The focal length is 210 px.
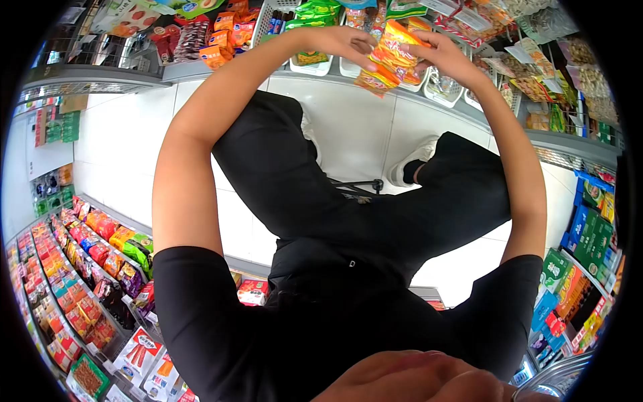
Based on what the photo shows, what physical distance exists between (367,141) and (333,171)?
17.9 cm

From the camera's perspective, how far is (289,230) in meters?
0.463

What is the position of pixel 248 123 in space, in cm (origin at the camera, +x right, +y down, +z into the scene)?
(-9.6, -11.4, 26.7)

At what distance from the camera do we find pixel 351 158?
2.469 feet

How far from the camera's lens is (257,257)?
3.108 ft

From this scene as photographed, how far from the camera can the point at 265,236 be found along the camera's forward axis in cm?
91.6

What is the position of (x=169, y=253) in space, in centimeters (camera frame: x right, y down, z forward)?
(-14.4, 4.9, 16.0)

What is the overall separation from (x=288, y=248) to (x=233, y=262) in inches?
21.77

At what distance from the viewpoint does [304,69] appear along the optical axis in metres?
0.536

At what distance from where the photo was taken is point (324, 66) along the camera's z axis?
56.0 cm

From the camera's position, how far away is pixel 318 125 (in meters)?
0.726

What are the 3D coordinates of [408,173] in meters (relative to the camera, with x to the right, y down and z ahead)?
(0.314, -0.102, 0.649)

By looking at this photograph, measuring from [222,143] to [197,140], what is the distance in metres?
0.076

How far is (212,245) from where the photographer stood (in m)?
0.193

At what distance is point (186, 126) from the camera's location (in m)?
0.191
